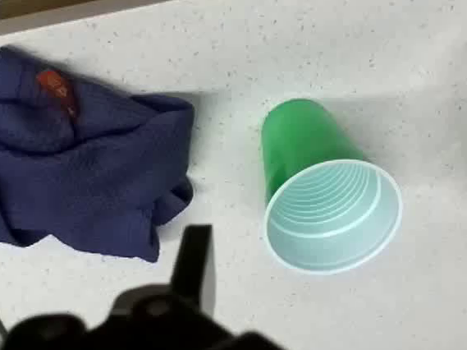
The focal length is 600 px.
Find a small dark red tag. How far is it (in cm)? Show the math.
Location: (55, 85)
Opposite edges: (42, 72), (78, 108)
Span in pixels = sqrt((78 - 42)^2 + (108 - 72)^2) = 51 px
Physical span: about 3.2 cm
Distance from the camera = focal length * physical span / span in pixels = 600 * 3.2 / 51 = 37.6 cm
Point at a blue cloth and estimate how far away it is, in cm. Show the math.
Location: (77, 180)
Opposite edges: (50, 234), (95, 82)
Span in pixels = sqrt((95 - 50)^2 + (234 - 82)^2) = 159 px
Physical span: about 11.7 cm
Distance from the camera = focal length * physical span / span in pixels = 600 * 11.7 / 159 = 44.2 cm
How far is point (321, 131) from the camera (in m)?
0.407
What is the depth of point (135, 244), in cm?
45.9
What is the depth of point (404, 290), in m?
0.603
